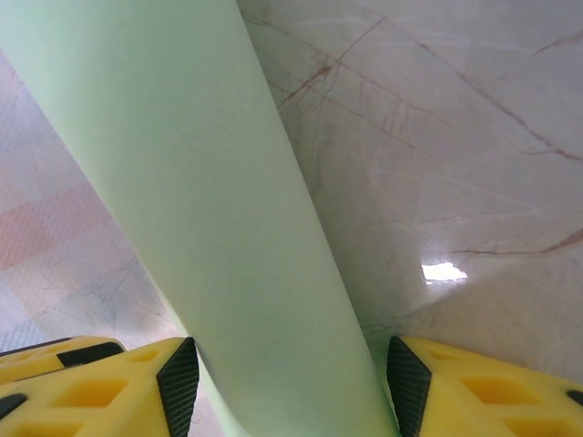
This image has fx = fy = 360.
**Tell me how far into the scene point (424, 157) sits, measured from the camera. Roughly is fine.**
7cm.

**Is point (355, 415) at less than 4.8cm from the camera? Reply YES or NO.**
NO.

**Estimate depth: point (530, 228). Roughly is fine.**
6cm.

**camera to point (417, 359) distance pls
Roughly is fine.**
7cm.

**Which is closest to the camera between point (536, 49) and point (90, 236)?**
Point (536, 49).

**I'm wondering how far point (468, 166) is from point (355, 415). Roughly is fine.**
6cm.

